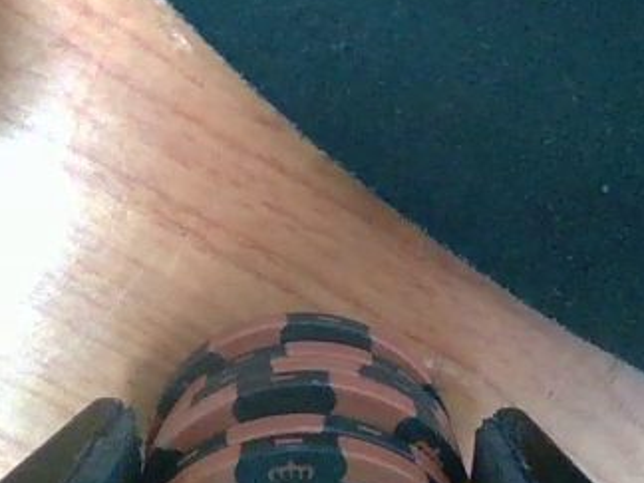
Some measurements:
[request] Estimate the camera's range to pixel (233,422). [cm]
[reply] 8.6
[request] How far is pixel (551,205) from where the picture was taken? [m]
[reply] 0.096
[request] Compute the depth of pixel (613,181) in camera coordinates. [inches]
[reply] 3.7
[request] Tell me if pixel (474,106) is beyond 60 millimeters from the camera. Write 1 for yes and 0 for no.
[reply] 1
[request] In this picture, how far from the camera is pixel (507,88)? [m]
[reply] 0.091
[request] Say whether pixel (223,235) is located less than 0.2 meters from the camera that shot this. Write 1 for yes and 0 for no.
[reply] 1
